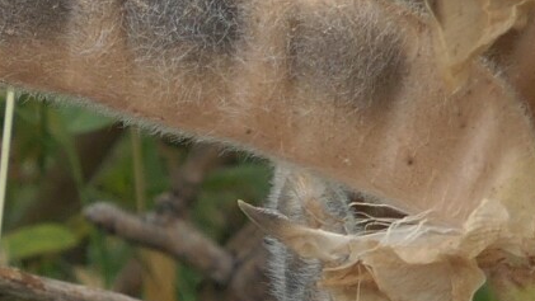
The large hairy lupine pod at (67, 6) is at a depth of 8.7 inches.
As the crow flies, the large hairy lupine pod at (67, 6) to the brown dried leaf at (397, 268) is 1.6 inches.
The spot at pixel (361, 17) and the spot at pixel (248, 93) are 0.5 inches apart.
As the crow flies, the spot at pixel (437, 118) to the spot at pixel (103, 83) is 1.2 inches.
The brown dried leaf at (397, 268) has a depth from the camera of 8.2 inches.
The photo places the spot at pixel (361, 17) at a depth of 8.7 inches.
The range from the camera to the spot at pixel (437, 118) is 8.6 inches.
